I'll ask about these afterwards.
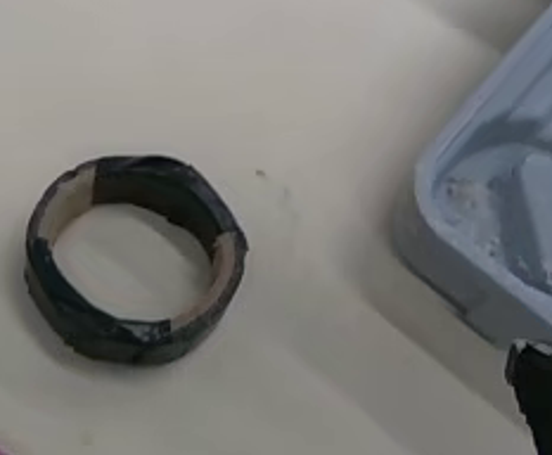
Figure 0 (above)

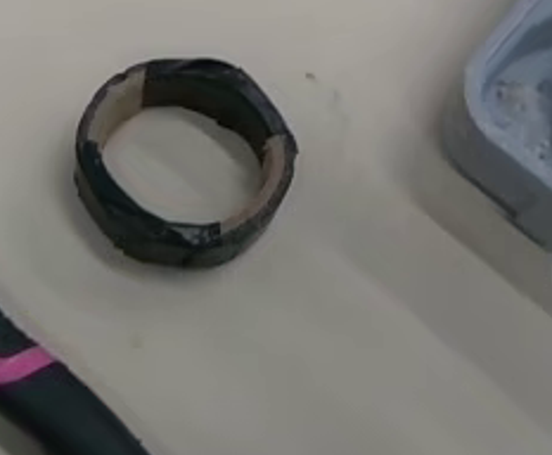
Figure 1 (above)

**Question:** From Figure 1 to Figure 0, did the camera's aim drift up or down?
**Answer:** Up

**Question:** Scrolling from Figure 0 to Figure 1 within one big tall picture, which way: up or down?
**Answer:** Down

